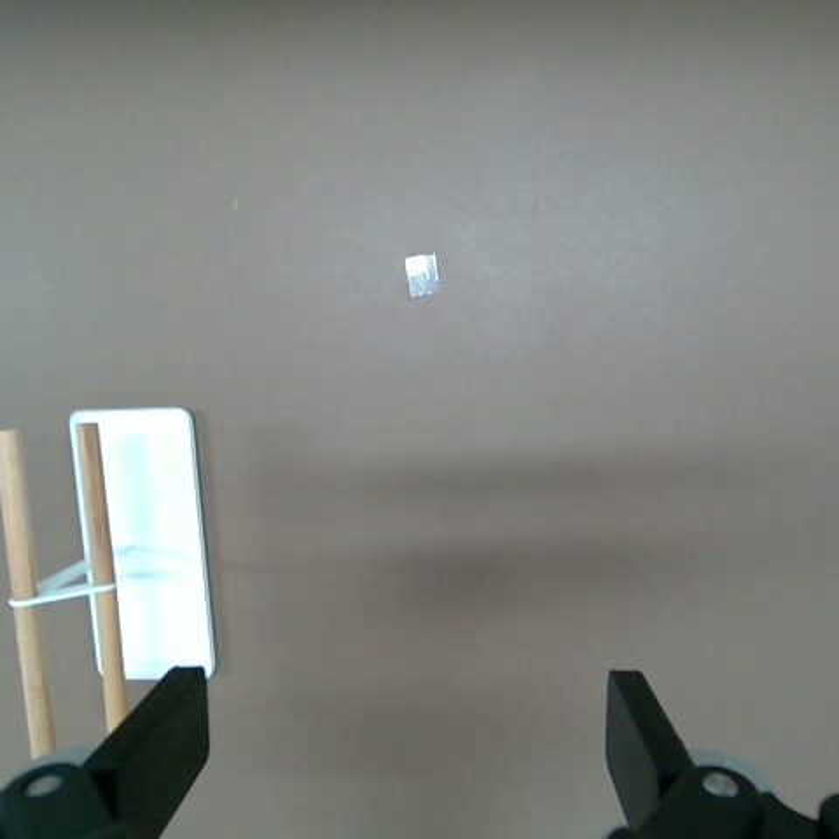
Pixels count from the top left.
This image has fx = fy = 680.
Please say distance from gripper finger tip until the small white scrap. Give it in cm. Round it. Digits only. 42
